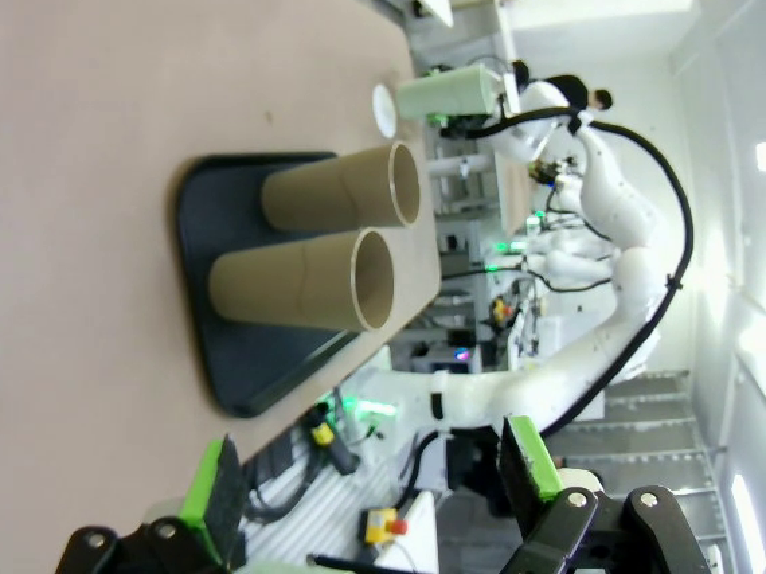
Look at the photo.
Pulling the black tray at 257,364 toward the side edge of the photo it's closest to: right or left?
Left
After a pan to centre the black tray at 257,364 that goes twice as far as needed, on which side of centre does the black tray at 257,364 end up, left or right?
Right
